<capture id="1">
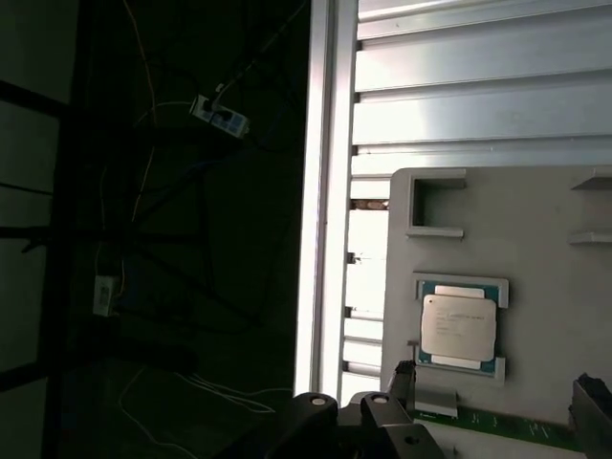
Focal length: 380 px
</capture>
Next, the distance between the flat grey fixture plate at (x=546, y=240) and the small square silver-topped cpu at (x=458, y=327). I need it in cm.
7.3cm
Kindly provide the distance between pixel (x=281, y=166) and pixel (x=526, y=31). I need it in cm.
109.1cm
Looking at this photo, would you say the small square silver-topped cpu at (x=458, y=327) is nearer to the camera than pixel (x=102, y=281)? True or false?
true
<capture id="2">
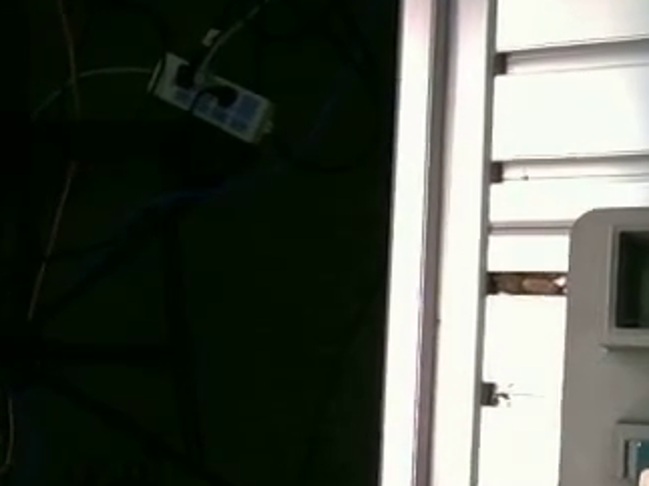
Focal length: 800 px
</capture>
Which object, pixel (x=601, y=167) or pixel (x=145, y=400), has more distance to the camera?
pixel (x=145, y=400)
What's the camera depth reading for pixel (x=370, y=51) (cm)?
135.1cm
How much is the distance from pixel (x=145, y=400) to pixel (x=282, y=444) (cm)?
34.3cm
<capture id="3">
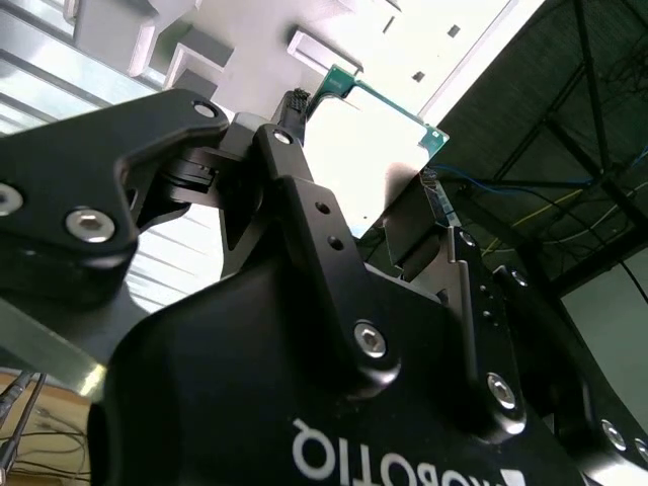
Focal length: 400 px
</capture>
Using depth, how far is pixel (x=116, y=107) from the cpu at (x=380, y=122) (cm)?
8.8cm
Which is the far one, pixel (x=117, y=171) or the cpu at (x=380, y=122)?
the cpu at (x=380, y=122)
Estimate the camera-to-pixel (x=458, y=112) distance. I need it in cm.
117.2cm
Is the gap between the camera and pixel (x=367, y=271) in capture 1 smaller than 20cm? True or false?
false
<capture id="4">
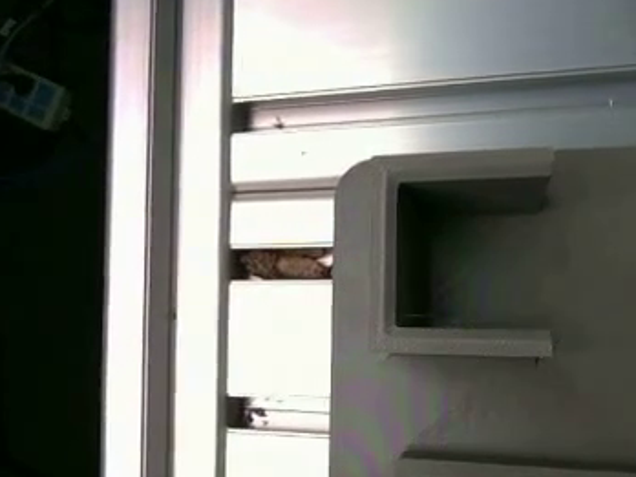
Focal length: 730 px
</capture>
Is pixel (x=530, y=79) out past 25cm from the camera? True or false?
false
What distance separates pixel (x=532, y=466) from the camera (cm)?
16.5cm
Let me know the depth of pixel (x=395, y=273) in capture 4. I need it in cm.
17.1cm
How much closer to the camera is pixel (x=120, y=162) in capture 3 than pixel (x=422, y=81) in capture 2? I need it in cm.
23.2cm
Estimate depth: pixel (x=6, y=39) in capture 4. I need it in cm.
123.1cm
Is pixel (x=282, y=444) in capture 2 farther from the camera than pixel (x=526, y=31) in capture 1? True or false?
true
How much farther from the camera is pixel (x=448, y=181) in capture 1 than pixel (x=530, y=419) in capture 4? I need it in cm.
6.9cm
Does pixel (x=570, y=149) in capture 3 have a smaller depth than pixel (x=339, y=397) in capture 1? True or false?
false
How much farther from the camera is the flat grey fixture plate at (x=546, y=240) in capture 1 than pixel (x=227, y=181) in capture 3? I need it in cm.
10.7cm
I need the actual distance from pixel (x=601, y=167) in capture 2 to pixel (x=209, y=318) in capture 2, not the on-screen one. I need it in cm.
124.6cm
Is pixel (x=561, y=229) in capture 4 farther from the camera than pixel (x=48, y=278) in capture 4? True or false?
false
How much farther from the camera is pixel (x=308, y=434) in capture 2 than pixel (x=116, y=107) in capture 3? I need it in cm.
122.2cm
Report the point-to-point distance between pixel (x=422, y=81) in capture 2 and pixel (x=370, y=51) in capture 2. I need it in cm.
107.4cm
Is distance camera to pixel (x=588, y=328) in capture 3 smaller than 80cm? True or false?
false
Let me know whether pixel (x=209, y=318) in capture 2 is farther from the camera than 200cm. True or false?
false
